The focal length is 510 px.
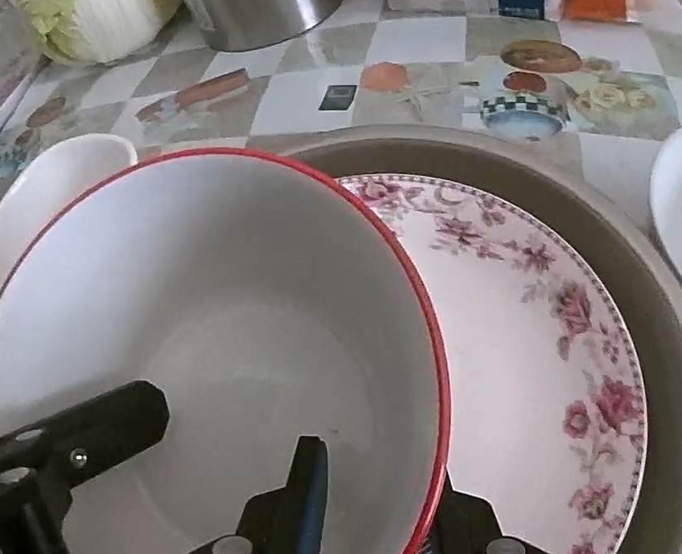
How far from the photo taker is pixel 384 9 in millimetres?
364

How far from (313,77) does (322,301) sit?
24.4cm

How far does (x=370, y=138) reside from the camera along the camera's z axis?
206 mm

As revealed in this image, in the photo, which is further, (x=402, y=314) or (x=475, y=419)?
(x=475, y=419)

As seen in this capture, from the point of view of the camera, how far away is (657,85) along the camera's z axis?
0.864 feet

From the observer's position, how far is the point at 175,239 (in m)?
0.13

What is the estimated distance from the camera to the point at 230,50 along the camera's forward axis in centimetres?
38.3

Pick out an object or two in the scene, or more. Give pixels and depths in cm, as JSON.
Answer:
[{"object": "floral plate", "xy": [544, 331], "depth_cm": 17.0}, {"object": "red-rimmed white bowl", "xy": [219, 331], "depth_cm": 15.2}, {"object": "metal basin", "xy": [669, 331], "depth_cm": 13.9}]

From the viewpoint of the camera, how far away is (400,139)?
20.2 centimetres

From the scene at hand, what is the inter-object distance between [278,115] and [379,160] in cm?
14.3

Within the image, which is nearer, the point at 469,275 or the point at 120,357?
the point at 120,357

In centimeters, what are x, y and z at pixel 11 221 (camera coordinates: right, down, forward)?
(-19.9, -3.7, 26.2)

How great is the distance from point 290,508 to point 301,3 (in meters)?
0.37

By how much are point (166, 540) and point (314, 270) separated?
91 mm

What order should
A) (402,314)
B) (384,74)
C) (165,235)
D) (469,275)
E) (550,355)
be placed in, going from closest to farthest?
1. (402,314)
2. (165,235)
3. (550,355)
4. (469,275)
5. (384,74)

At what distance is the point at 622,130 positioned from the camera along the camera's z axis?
0.25 m

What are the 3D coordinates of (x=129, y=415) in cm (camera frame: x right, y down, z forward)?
(-5.7, 3.6, 12.6)

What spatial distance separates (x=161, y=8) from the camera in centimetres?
39.5
